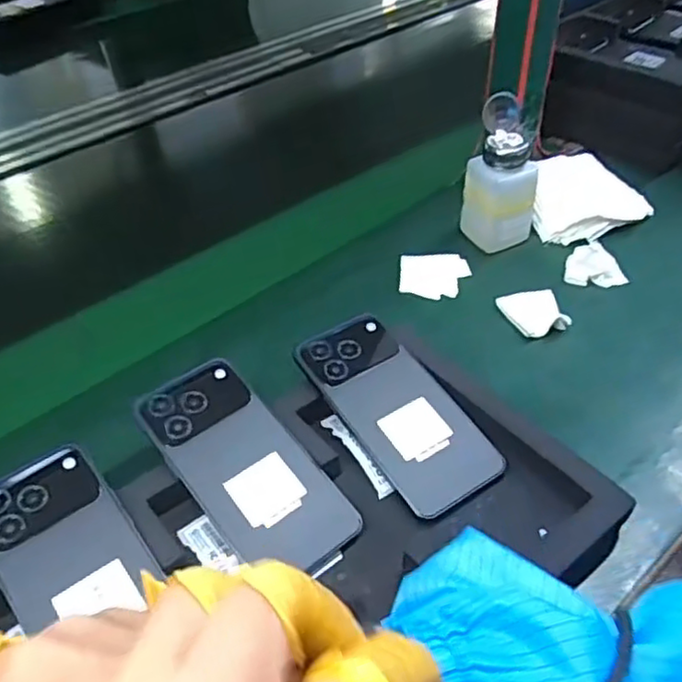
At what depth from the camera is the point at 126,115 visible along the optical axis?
3.030 ft

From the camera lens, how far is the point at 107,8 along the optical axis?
122.5 centimetres

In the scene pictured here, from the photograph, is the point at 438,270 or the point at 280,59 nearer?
the point at 438,270

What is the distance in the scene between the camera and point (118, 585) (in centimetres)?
37.9

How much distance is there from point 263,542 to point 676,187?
56.8 cm

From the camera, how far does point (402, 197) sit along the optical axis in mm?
713

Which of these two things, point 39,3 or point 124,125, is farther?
point 39,3

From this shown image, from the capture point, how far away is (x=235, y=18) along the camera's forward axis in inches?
53.59

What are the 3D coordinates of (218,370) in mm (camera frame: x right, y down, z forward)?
(-85, 21, 470)

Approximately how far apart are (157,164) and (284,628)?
4.670 ft

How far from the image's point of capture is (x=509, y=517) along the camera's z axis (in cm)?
42.4

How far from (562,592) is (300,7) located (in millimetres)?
2395

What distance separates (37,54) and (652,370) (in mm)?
1112

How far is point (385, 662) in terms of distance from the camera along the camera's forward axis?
17.7 centimetres

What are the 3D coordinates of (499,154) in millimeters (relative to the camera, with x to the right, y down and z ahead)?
(140, -164, 594)

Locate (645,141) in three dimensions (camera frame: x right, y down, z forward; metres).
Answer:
(0.322, -0.210, 0.708)

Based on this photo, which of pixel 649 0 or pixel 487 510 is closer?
pixel 487 510

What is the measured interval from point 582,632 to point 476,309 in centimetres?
38.9

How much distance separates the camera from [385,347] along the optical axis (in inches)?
19.25

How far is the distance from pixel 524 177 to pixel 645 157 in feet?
0.677

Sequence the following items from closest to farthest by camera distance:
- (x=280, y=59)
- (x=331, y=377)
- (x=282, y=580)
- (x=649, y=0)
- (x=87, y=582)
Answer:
(x=282, y=580) < (x=87, y=582) < (x=331, y=377) < (x=649, y=0) < (x=280, y=59)

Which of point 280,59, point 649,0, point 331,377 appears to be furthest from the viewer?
point 280,59

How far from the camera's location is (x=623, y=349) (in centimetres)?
54.3
